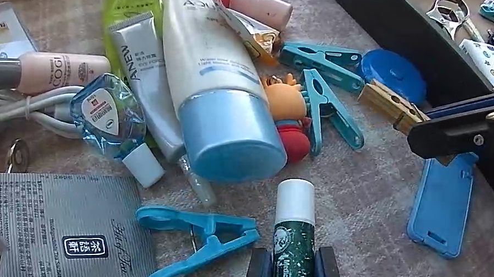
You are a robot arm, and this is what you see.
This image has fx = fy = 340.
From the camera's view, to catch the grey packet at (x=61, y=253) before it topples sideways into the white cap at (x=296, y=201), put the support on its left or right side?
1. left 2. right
2
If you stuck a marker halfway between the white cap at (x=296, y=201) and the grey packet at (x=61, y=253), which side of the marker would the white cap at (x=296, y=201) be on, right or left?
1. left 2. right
2
